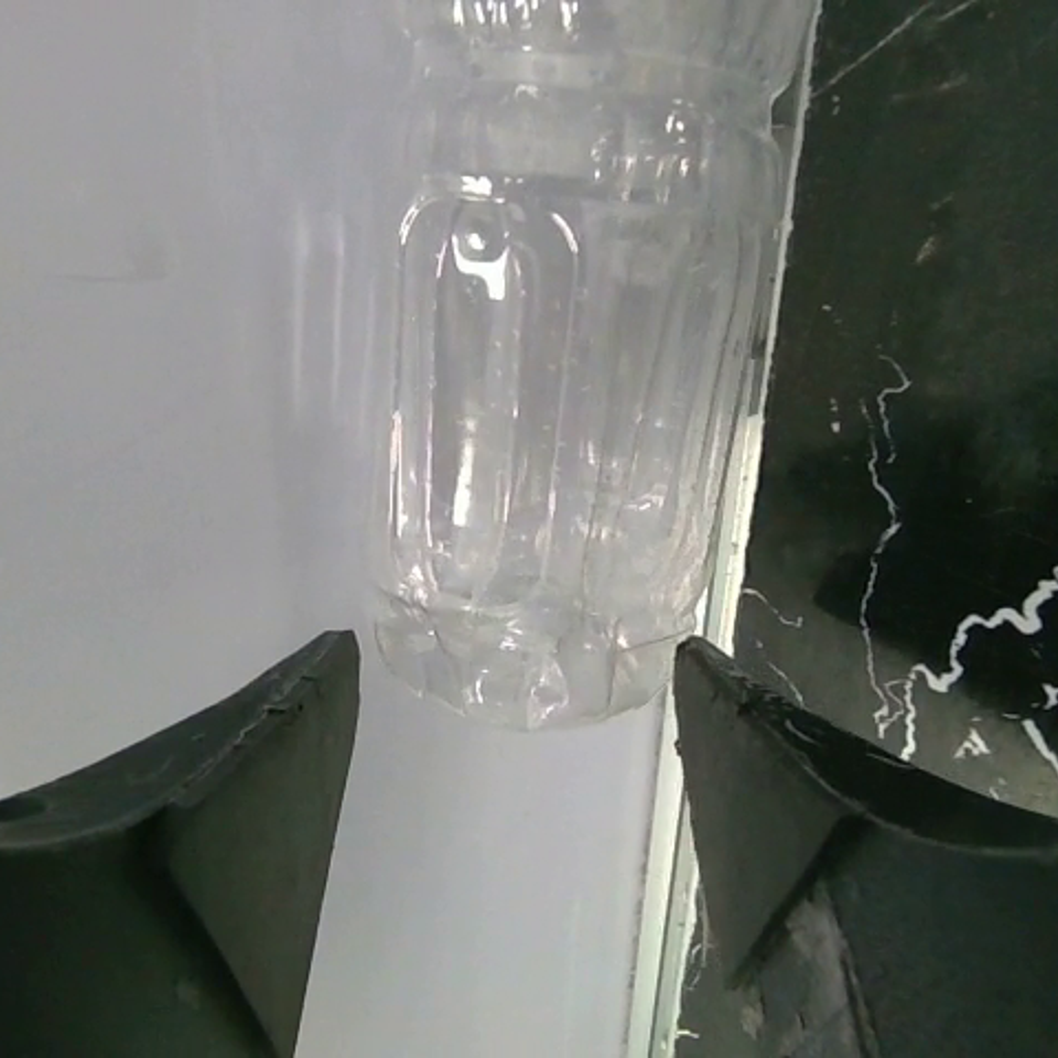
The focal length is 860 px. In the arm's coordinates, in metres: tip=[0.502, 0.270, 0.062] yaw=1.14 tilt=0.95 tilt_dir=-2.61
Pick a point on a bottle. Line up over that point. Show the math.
Bottle: pixel (589, 170)
Spot straight below the gripper: (625, 602)
Gap right in the image ~ -0.003 m
Gap up in the image ~ 0.077 m
Image right, in the arm's axes = (cos(yaw), sin(yaw)) = (cos(1.14), sin(1.14)) = (0.418, 0.909)
Image up, in the arm's axes = (-sin(yaw), cos(yaw)) = (-0.909, 0.418)
Move = gap right * image right + gap up * image up = -0.003 * (0.418, 0.909) + 0.077 * (-0.909, 0.418) = (-0.071, 0.029) m
Target = tip + move = (0.502, 0.270) + (-0.071, 0.029) = (0.431, 0.299) m
Length of the move = sqrt((-0.071)**2 + 0.029**2) = 0.077 m
Lined up before the move (within 0.02 m)? 0.077 >= 0.02, so no
